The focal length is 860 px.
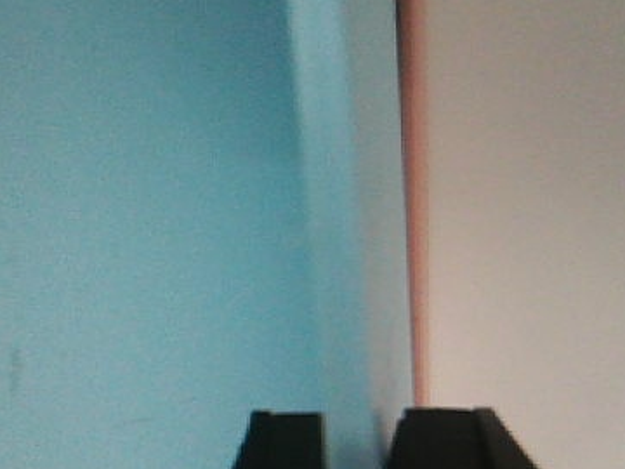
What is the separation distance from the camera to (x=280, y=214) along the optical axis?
185 millimetres

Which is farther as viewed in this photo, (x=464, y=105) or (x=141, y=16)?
(x=464, y=105)

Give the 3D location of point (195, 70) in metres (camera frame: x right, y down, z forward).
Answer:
(-0.024, -0.034, 0.178)

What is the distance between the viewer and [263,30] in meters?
0.179

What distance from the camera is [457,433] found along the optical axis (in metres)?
0.101

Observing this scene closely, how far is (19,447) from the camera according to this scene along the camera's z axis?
0.632 feet

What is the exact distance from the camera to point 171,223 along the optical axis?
18.3 cm

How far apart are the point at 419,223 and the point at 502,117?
4.2 centimetres

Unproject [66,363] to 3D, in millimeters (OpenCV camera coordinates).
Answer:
(-53, 28, 189)

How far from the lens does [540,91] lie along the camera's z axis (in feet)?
0.798

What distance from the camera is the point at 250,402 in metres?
0.190

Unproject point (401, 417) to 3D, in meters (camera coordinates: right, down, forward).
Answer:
(0.012, 0.024, 0.110)

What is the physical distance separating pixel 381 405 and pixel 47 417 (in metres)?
0.114

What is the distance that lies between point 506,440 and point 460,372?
0.512 feet

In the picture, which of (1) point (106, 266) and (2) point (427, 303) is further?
(2) point (427, 303)

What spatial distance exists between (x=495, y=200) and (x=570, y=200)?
2.3 cm

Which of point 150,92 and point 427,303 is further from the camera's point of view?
point 427,303

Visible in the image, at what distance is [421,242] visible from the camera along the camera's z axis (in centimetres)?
23.4

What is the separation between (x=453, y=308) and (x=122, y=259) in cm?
10.5

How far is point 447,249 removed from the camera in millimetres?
244

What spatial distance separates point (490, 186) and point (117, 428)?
124 millimetres
